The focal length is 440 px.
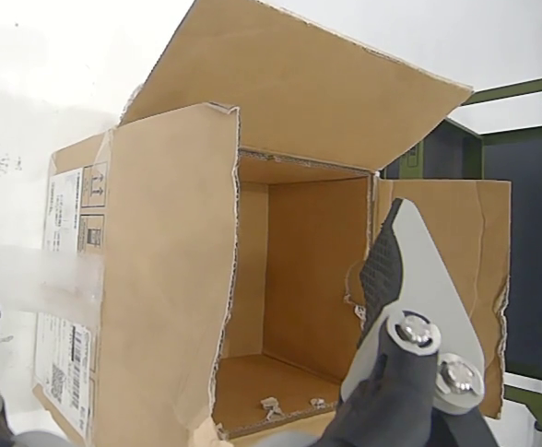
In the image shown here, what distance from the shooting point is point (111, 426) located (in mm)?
269

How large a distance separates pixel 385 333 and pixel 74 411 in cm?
29.1

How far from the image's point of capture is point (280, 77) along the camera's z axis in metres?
0.306

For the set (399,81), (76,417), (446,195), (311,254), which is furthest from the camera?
(311,254)

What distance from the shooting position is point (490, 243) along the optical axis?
1.562ft

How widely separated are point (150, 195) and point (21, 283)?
9.00 inches

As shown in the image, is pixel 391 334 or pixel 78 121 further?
pixel 78 121

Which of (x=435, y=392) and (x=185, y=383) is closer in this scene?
(x=435, y=392)

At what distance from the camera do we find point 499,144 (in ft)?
4.723

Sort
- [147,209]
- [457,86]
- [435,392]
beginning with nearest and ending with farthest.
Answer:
[435,392], [147,209], [457,86]

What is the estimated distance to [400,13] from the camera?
6.775 ft

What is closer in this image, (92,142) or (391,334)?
(391,334)

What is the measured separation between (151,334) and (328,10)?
1.737 m

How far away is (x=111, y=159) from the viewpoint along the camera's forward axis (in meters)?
0.285

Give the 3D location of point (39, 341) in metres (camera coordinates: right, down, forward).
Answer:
(-0.217, 0.115, 0.392)

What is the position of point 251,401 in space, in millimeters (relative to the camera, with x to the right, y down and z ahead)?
(-19, 168, 436)

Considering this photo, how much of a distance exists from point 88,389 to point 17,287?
0.164 meters

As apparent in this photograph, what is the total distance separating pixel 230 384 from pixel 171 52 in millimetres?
347

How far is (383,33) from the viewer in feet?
6.476

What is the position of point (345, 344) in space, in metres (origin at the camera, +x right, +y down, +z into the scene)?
(0.078, 0.129, 0.516)

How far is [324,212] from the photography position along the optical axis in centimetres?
54.3

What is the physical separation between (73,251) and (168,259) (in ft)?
0.464

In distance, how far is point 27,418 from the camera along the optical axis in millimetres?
399
